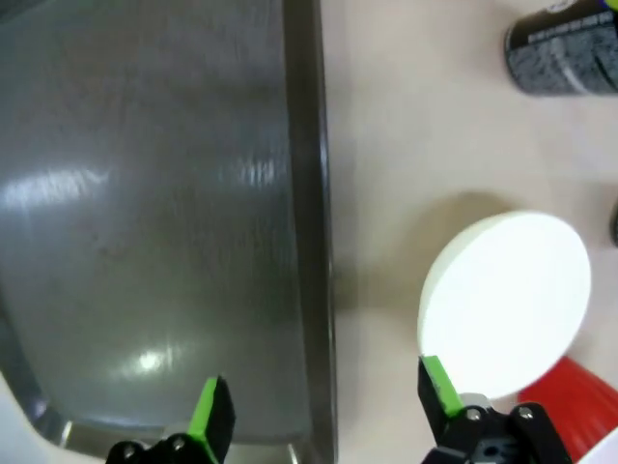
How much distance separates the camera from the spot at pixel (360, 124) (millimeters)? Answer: 178 millimeters
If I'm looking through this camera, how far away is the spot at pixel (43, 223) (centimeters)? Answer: 18 centimeters
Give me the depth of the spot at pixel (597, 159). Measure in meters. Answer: 0.20 meters
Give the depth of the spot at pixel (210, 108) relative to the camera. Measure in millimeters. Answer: 168 millimeters
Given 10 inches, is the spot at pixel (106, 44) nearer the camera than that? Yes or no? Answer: yes
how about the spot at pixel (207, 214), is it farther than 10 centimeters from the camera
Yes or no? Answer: yes
